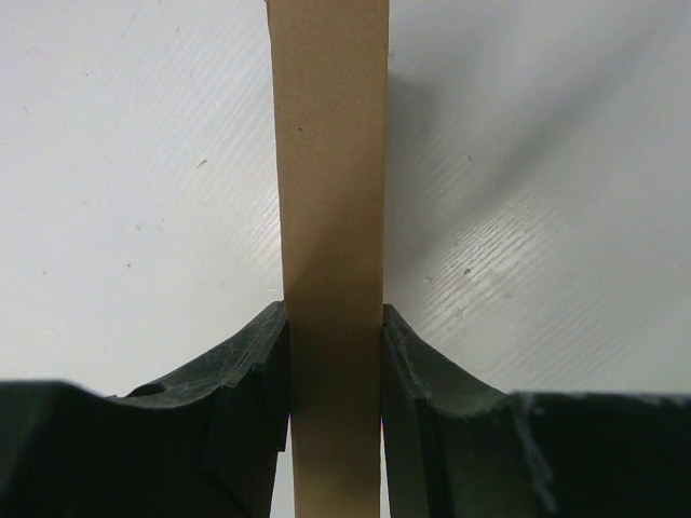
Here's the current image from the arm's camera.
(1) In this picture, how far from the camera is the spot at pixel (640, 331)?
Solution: about 0.236 m
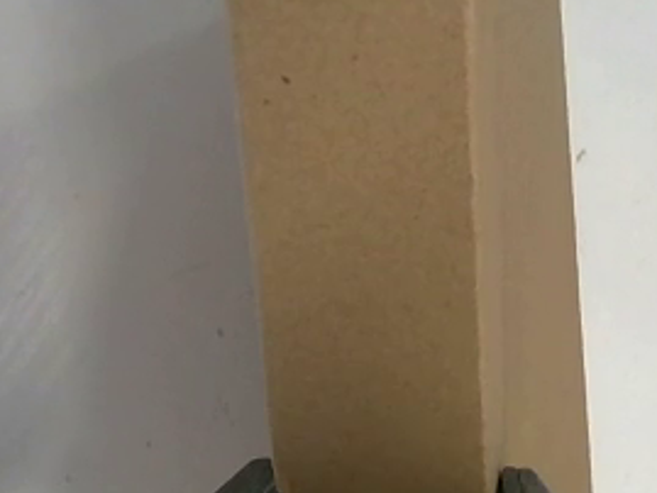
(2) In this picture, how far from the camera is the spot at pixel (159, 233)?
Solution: about 0.204 m
